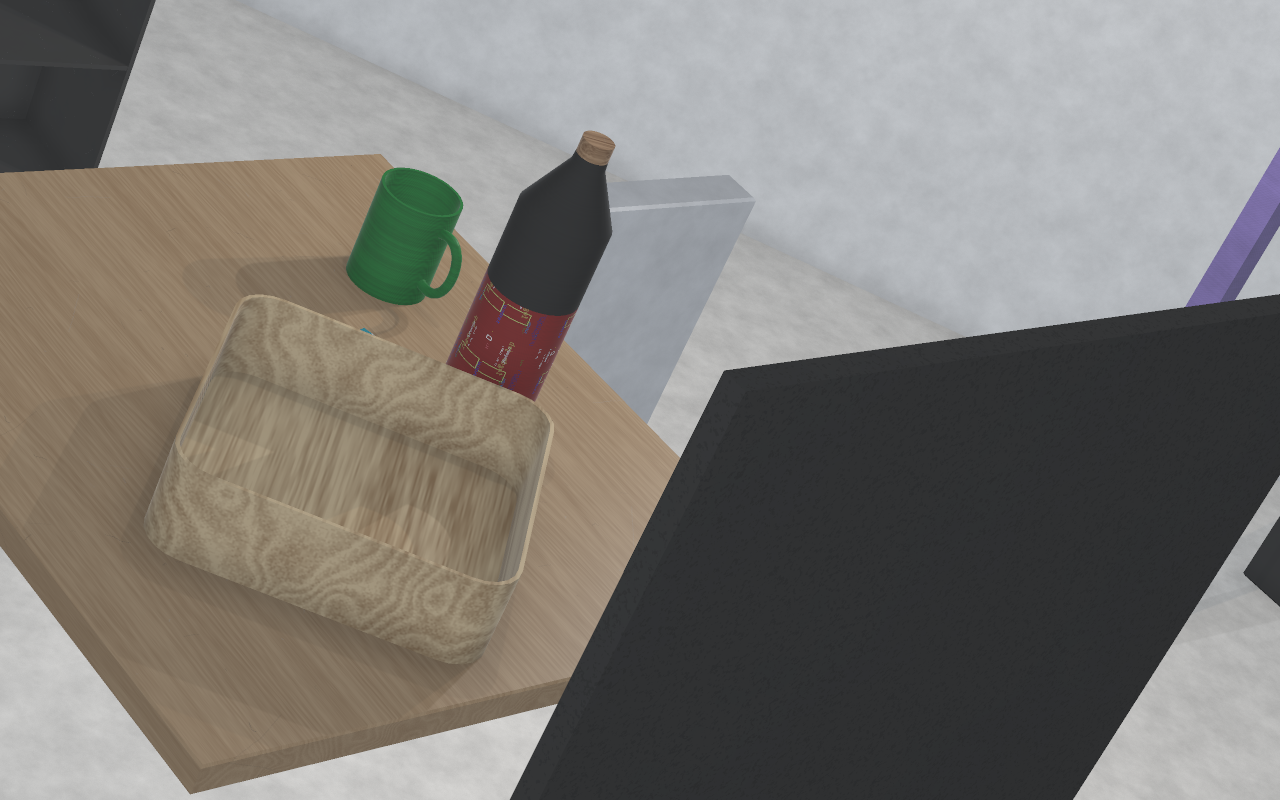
Question: Depth of the mug located at (407,238) minus depth of the surface at (449,595)? Roughly is fine.
Answer: Estimated 0.4 meters.

Question: Next: the surface at (247,547) or the surface at (933,53), which is closer to the camera?
Answer: The surface at (247,547), by the look of it.

Question: Checking: how far is the bin located at (360,471) from the bottle located at (539,273)? Roughly is fine.
Answer: The distance is about 0.2 meters.

Question: Depth reading at the bottle located at (539,273)? Roughly is fine.
Answer: About 2.4 meters from the camera.

Question: Checking: how far is the bin located at (360,471) from my camera right now? Roughly is fine.
Answer: It's roughly 2.4 meters from the lens.

Question: What is the true 3D distance from the mug located at (407,238) to the surface at (262,526)? Roughly is fine.
Answer: I'd say 0.5 meters.

